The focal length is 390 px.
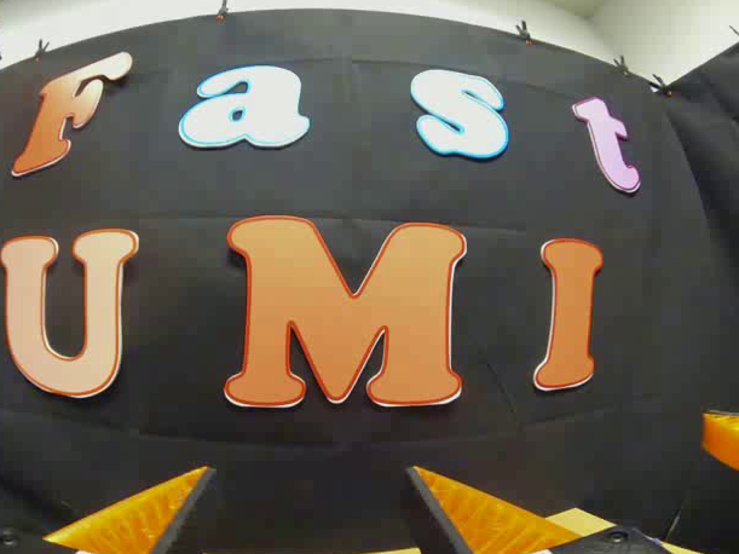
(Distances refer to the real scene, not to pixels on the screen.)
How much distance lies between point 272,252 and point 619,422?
1.897ft

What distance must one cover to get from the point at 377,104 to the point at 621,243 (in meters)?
0.411

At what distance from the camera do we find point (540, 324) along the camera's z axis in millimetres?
459

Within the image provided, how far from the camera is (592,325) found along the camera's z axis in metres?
0.475

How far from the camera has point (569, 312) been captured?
0.468 meters

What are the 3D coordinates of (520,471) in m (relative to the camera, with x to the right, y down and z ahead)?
(0.216, 0.288, 0.435)

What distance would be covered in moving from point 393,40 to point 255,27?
203mm

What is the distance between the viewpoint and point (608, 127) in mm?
512

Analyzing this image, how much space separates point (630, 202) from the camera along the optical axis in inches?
19.83

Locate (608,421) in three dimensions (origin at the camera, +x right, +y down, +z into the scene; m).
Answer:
(0.375, 0.233, 0.468)

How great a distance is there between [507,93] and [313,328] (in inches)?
18.55

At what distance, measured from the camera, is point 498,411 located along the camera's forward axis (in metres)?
0.437

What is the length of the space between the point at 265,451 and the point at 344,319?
0.631ft

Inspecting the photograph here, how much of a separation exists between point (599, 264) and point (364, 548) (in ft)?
1.764

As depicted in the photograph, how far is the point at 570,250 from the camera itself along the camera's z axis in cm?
47.8

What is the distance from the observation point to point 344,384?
39.6 cm

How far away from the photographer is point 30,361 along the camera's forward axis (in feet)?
1.087

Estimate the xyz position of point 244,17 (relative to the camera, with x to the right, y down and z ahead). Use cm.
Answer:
(-16.7, -45.9, 44.5)
